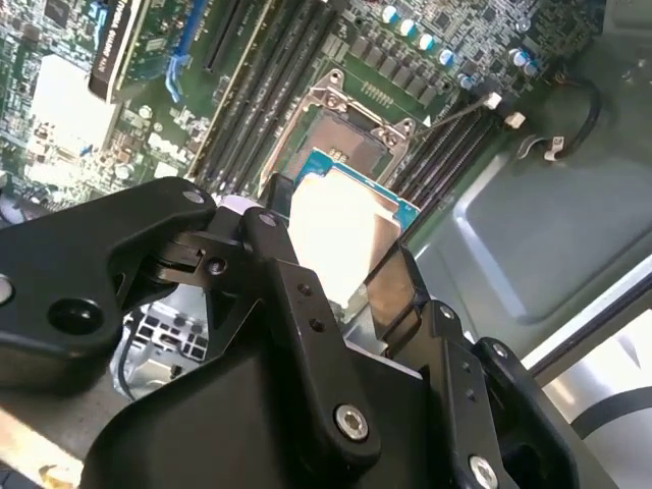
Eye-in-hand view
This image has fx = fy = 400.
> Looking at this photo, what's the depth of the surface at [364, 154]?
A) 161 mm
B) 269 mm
B
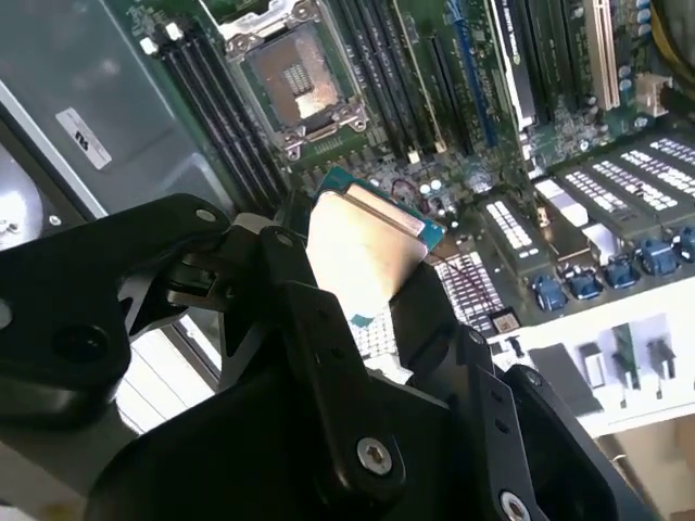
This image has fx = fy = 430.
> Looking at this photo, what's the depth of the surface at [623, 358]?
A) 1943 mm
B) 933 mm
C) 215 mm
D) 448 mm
D
